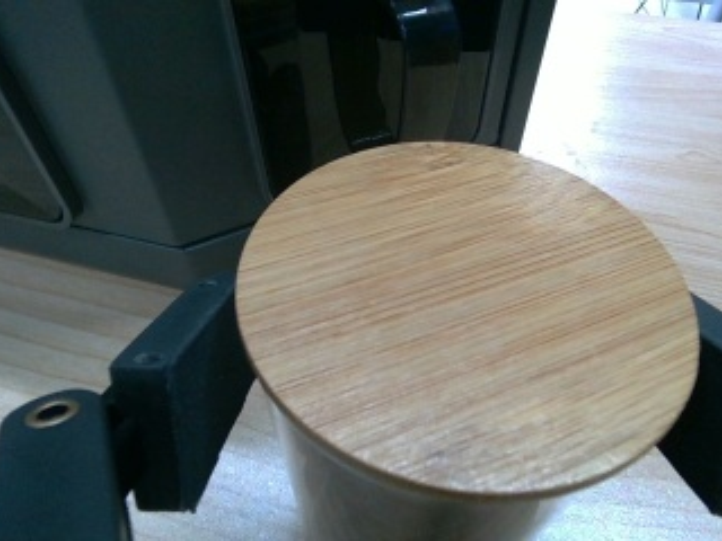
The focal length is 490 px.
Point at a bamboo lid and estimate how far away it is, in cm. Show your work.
Pixel: (465, 316)
Edges: (238, 302), (696, 338)
Apparent span = √((696 − 238)² + (338 − 302)²) = 459 px
True span ≈ 5.0 cm
Depth = focal length × true span ÷ apparent span = 490 × 5.0 ÷ 459 = 5.3 cm
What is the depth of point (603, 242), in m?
0.062
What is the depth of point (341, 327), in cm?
5.1
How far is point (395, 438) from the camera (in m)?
0.043
